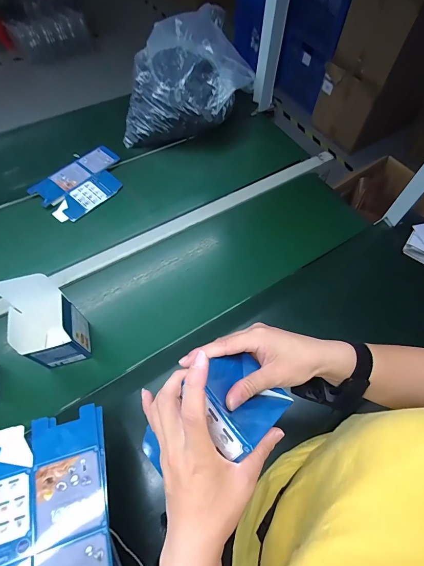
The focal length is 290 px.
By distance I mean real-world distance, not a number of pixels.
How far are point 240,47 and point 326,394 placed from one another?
281.0 centimetres

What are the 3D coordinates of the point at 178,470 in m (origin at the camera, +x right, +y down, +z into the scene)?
(-0.025, 0.141, 0.209)

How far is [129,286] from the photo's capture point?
26.16 inches

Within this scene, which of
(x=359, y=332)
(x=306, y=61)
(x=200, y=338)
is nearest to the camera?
(x=200, y=338)

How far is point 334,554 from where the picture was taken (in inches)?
6.56

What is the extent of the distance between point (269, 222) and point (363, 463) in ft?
2.42

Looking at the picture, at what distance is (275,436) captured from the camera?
24.4cm

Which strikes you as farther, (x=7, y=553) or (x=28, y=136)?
(x=28, y=136)

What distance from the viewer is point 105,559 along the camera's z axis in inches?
12.67

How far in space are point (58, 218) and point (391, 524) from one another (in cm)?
80.6

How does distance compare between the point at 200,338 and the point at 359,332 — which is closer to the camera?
the point at 200,338

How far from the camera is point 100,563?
32.0 centimetres

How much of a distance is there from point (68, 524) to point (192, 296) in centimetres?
46.4

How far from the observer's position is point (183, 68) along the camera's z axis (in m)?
0.79

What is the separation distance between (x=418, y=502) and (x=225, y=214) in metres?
0.71

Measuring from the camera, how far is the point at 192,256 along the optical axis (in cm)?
71.8

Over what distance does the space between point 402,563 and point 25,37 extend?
8.914ft

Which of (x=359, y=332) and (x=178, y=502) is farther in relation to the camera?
(x=359, y=332)

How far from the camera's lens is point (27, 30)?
1.92 m

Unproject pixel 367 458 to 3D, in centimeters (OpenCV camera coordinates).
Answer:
(11.7, 13.2, 20.1)

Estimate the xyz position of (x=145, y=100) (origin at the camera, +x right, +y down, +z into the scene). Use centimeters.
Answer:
(-17.1, -47.4, 80.7)

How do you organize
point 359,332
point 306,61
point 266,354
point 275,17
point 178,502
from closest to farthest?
point 178,502, point 266,354, point 359,332, point 275,17, point 306,61

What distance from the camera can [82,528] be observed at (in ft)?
1.09
